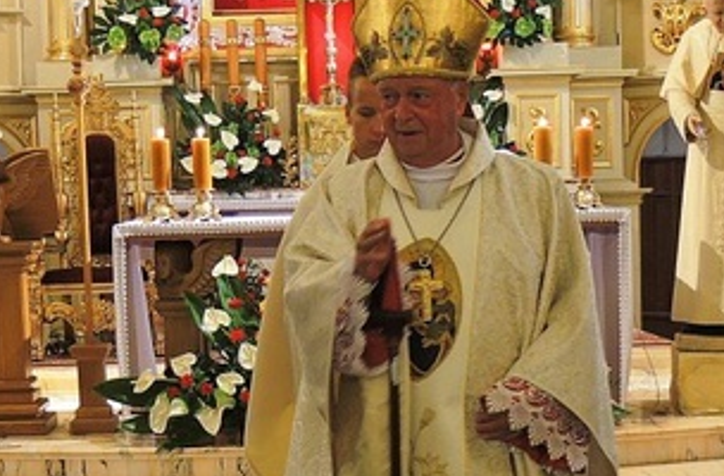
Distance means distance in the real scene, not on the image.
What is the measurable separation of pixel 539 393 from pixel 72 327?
812cm

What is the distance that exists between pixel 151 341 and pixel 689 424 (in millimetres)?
2912

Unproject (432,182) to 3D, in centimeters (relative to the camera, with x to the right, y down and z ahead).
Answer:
(15, -12, 322)

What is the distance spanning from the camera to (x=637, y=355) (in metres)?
10.3

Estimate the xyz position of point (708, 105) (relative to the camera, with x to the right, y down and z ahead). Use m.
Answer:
(1.81, -0.69, 7.83)

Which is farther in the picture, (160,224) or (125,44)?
(125,44)

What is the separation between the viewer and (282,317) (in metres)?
3.31

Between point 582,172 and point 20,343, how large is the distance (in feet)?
10.6

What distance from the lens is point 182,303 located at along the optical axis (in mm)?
7678

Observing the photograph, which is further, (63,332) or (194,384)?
(63,332)

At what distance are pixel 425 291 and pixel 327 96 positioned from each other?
777cm

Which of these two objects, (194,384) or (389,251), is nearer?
(389,251)

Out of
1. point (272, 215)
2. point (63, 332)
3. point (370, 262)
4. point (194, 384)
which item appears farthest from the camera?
point (63, 332)

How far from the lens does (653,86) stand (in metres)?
11.8

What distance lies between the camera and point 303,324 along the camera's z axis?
304 centimetres

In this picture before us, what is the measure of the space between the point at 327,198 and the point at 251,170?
6318 mm

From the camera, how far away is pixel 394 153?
3238 millimetres

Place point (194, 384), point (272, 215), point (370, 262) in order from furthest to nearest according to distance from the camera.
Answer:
point (272, 215) → point (194, 384) → point (370, 262)

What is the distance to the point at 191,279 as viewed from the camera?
771 centimetres

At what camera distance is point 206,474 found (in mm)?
6634

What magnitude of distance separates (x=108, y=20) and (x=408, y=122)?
7795mm

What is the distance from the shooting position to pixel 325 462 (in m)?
3.05

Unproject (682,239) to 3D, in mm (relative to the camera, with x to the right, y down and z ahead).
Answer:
(1710, 13, 7940)
